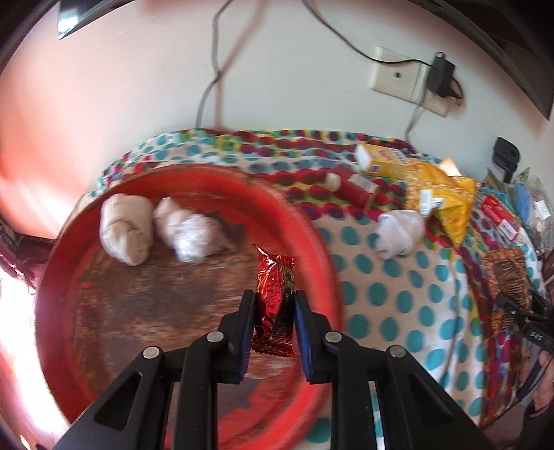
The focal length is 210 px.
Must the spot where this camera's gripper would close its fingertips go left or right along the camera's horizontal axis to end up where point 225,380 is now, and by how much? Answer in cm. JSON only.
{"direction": "left", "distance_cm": 1.8}

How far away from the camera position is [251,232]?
8.86 inches

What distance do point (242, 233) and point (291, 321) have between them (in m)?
0.13

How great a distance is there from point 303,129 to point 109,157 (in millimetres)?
468

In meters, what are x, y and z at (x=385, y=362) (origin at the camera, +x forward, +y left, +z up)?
(0.061, -0.042, -0.046)

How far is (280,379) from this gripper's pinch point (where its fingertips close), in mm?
77

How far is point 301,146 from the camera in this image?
1.089 feet

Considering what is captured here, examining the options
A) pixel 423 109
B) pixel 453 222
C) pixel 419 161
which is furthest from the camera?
pixel 423 109

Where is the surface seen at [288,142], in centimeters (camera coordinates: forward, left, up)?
(34.1, -2.6, 16.7)

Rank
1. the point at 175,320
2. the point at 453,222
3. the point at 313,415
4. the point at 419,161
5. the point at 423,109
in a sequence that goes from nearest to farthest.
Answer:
the point at 313,415 < the point at 175,320 < the point at 453,222 < the point at 419,161 < the point at 423,109

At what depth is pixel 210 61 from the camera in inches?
9.68

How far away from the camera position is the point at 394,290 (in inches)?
7.45

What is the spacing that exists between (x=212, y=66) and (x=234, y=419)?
45.3 cm

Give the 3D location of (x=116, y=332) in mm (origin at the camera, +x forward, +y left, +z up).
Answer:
(150, 153, -91)

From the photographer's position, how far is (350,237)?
0.23m

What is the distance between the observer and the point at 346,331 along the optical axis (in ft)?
0.55

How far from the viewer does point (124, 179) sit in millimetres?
284

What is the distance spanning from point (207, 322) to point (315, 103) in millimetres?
363

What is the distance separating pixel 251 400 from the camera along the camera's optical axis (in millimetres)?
131

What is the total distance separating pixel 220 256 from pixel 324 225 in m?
0.12

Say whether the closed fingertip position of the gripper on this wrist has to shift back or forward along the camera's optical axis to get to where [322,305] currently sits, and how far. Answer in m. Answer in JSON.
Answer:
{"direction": "forward", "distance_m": 0.030}

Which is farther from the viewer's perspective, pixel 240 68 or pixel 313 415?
pixel 240 68

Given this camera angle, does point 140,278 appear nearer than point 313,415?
No

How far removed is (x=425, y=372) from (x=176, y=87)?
455 millimetres

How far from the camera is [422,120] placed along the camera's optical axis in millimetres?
294

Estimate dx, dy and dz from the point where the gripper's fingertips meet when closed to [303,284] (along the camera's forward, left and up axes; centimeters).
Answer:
(6.0, -2.8, -0.6)
